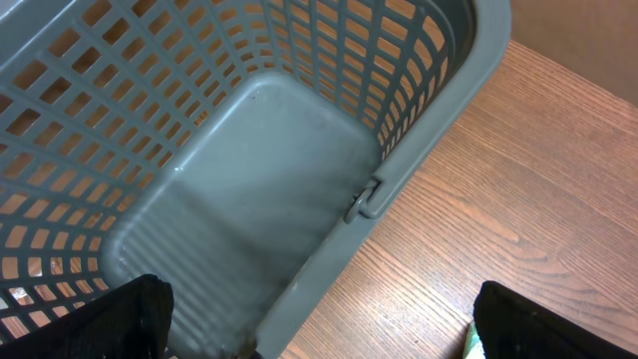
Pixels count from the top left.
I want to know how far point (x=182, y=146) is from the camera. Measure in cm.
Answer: ~43.6 centimeters
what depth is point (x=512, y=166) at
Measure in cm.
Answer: ~43.7 centimeters
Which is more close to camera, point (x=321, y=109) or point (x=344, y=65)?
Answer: point (x=344, y=65)
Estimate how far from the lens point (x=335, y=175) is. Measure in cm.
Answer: ~42.9 centimeters
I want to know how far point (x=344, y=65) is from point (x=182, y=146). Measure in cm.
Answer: ~24.1 centimeters
